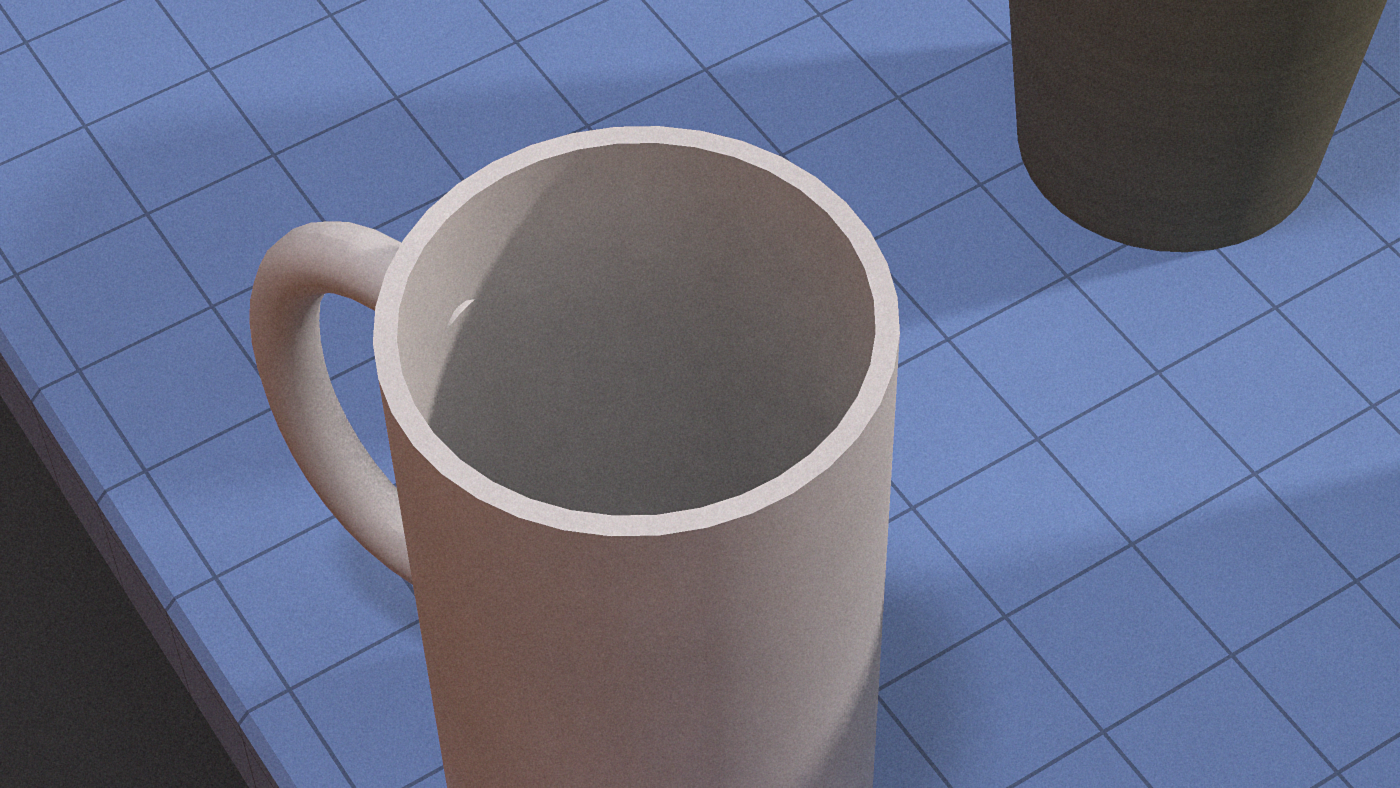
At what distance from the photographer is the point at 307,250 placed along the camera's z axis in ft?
1.314

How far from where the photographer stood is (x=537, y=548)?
35.5 centimetres

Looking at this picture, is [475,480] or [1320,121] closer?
[475,480]

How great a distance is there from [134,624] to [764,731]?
106.7cm

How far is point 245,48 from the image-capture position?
0.556 meters

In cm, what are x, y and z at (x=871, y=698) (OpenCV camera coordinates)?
(2.4, 4.3, 42.1)

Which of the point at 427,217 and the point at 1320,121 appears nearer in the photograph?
the point at 427,217

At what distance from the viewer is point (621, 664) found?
37.1cm

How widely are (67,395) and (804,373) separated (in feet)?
0.512

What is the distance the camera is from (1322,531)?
0.485 m

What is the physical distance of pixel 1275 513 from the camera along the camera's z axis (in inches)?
19.18

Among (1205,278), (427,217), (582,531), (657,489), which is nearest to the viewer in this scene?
(582,531)

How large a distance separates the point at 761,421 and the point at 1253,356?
11.8cm

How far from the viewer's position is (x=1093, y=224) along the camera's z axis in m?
0.523

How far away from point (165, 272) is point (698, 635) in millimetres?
189

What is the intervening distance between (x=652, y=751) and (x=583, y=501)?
6.8cm

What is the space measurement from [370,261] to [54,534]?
1095mm

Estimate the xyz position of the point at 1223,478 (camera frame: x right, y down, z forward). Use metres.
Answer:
(0.087, 0.014, 0.492)

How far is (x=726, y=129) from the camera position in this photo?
541 millimetres

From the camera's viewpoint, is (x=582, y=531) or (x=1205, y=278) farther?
(x=1205, y=278)

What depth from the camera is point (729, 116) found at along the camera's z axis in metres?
0.543

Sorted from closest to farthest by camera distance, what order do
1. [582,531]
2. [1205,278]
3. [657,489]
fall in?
[582,531] → [657,489] → [1205,278]

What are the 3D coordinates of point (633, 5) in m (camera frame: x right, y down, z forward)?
(-0.013, -0.074, 0.561)
